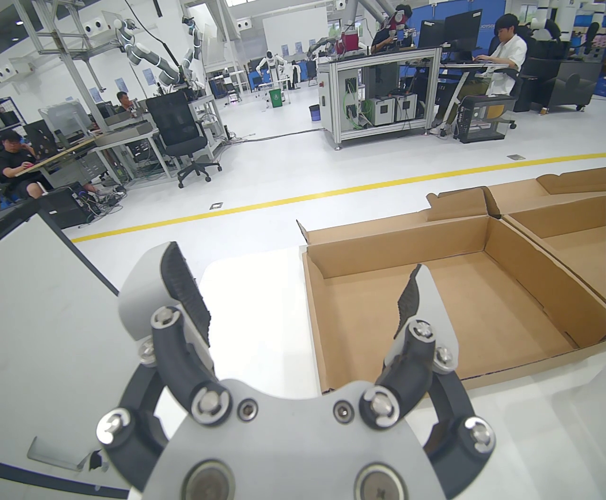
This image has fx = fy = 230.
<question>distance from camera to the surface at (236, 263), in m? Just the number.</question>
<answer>0.48</answer>
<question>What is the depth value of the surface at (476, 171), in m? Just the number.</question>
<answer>1.99</answer>
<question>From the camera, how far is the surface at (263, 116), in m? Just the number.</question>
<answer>4.84</answer>
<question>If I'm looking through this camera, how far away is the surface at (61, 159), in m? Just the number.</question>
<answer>2.85</answer>
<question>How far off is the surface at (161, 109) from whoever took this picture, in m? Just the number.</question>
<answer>2.68</answer>
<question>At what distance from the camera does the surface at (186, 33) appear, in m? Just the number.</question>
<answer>3.61</answer>
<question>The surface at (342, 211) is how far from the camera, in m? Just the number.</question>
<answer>1.88</answer>
